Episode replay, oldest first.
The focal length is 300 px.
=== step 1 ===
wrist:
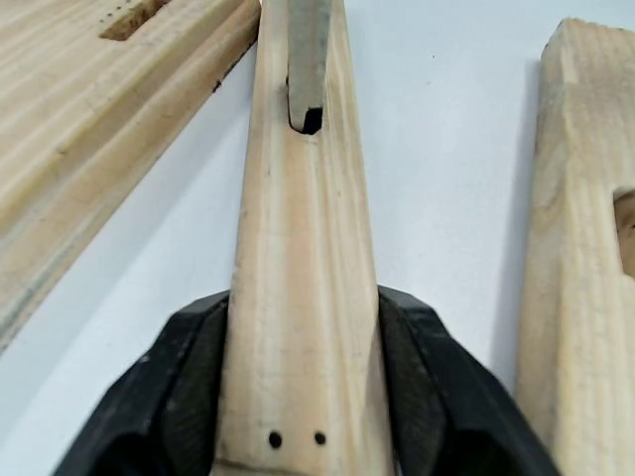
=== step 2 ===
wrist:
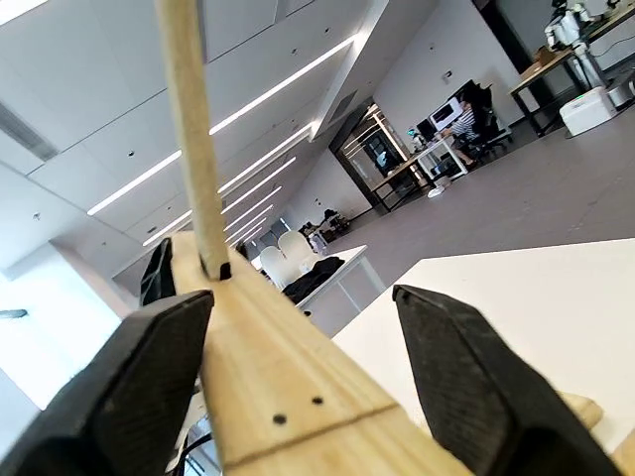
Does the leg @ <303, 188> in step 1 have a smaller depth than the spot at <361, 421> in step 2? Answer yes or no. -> no
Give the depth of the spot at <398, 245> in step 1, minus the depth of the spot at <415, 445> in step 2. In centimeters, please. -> 5.2cm
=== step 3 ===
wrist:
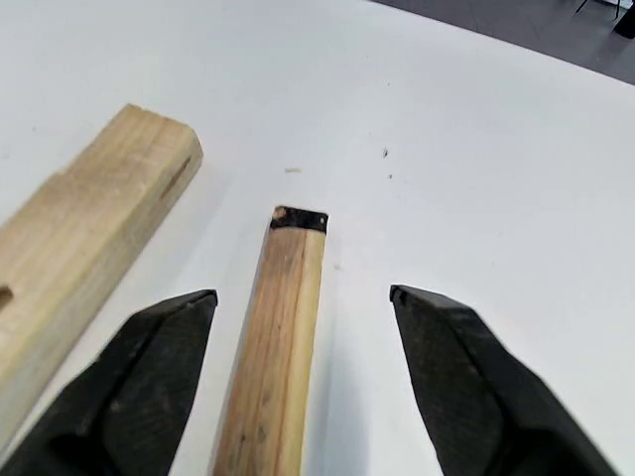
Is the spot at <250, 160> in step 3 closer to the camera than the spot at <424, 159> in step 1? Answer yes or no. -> no
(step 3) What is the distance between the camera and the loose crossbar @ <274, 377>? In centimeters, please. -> 10.4cm
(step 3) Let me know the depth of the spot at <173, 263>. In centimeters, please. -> 13.4cm
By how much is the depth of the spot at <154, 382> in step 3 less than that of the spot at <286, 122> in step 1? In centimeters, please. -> 4.6cm
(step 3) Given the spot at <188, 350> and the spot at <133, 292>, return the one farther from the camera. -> the spot at <133, 292>
